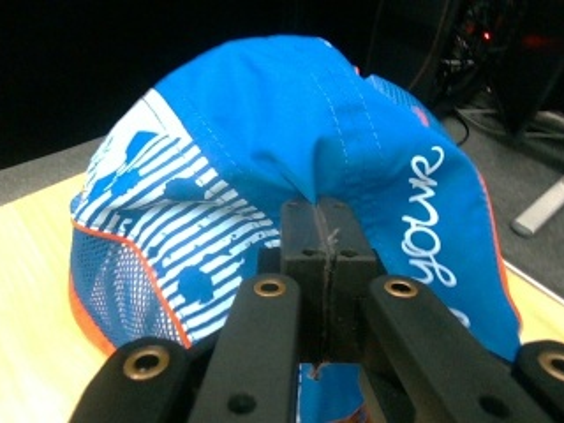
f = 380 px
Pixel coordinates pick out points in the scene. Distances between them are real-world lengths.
Straight-line distance, pixel (480, 163) to pixel (275, 304): 171 centimetres.
Seen from the camera, pixel (480, 163) lies at a depth of 156 centimetres.
Between pixel (550, 238) and pixel (32, 305), the greater distance from the camera belongs to pixel (550, 238).
Pixel (541, 23) sits deeper in the scene than pixel (83, 110), by 19 centimetres.
